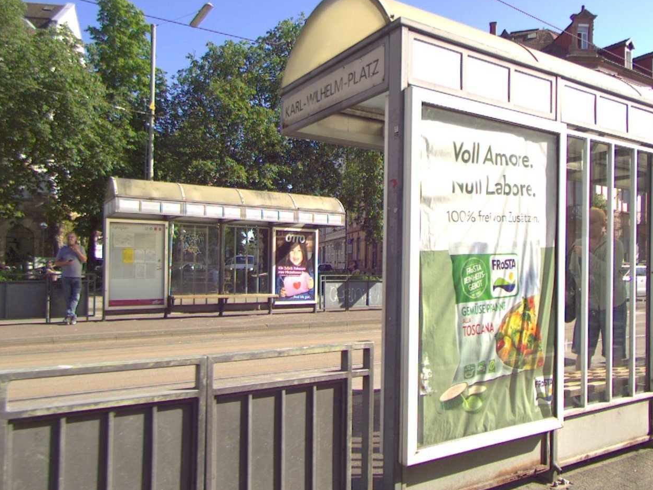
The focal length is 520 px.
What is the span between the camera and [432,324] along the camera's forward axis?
2.73 meters

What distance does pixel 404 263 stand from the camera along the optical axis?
8.62ft

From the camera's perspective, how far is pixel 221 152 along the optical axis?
2410 centimetres

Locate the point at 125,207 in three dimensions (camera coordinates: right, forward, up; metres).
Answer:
(-3.86, 9.89, 0.70)

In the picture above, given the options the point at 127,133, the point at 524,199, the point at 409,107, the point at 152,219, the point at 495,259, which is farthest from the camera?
the point at 127,133

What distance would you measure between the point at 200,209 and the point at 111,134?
11.3 meters

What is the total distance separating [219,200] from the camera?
10.9 meters

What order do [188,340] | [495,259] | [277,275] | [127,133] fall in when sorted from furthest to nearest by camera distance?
[127,133] > [277,275] > [188,340] > [495,259]

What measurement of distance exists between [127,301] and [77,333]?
221cm

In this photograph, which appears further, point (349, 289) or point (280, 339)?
point (349, 289)

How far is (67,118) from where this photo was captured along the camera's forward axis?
1733cm

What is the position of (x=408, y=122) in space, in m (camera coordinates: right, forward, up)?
(0.42, 2.63, 0.60)

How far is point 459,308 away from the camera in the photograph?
2.86 m

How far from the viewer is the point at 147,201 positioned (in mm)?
10154

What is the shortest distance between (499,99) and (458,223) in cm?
80

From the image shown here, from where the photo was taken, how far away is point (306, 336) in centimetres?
993

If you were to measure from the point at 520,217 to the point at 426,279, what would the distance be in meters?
0.84

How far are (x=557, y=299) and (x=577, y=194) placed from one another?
69 cm

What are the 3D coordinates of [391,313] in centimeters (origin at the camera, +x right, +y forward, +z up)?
(33, 264, -34)

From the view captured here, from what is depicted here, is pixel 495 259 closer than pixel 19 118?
Yes

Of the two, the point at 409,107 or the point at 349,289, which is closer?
the point at 409,107

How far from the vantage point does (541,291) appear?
3235 mm

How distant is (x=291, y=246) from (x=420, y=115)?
10567 mm
